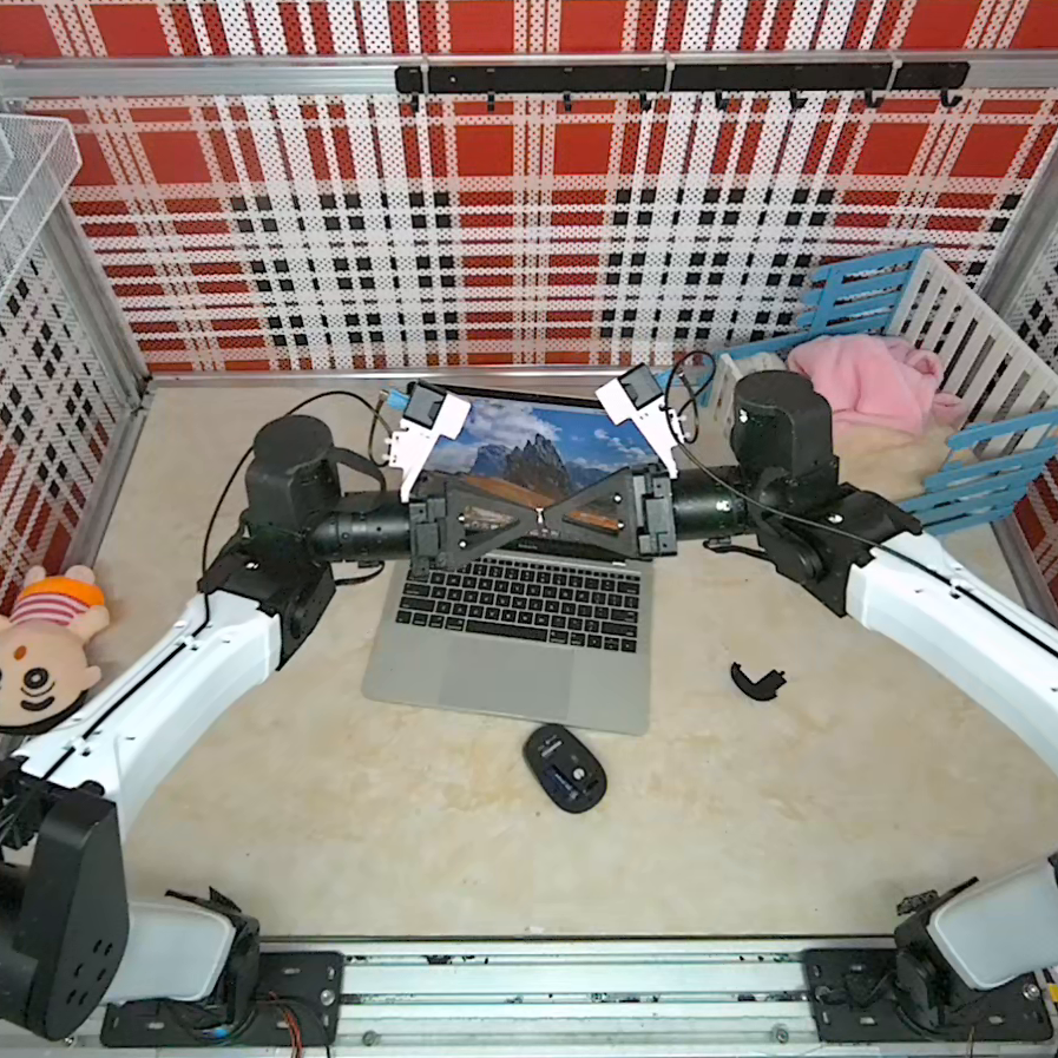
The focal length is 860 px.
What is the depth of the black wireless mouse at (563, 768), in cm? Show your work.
Endpoints: (528, 733), (598, 803)
Physical size ≈ 9.6 cm
Apparent size = √((598 − 528)² + (803 − 733)²) = 99 px
Distance from the camera = focal length × physical size / apparent size = 860 × 9.6 / 99 = 83.4 cm
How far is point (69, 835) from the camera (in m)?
0.414
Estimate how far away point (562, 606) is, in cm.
99.1
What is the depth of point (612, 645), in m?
0.962
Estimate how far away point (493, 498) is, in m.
0.690
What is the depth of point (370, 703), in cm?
93.6
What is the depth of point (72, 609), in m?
0.936
